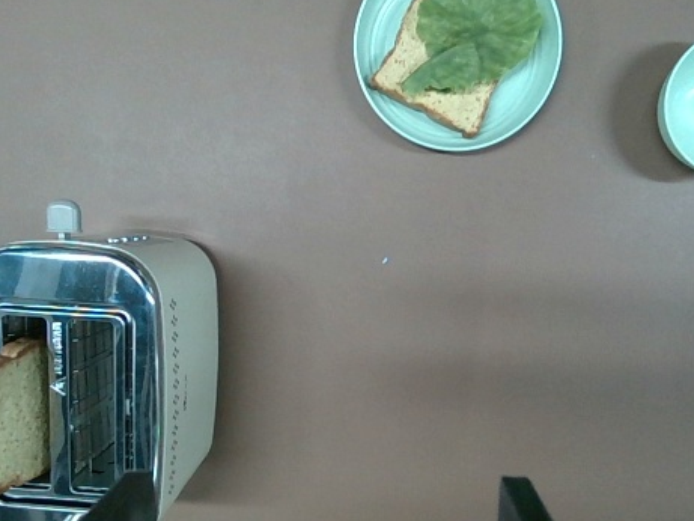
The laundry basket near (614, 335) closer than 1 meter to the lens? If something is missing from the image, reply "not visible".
not visible

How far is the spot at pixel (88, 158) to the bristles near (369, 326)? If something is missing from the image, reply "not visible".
not visible

How far from the camera would you say the toaster near (88, 374) is? If something is missing from the image, reply "not visible".
The depth is 0.473 meters.

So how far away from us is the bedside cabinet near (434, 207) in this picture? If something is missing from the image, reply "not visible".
not visible

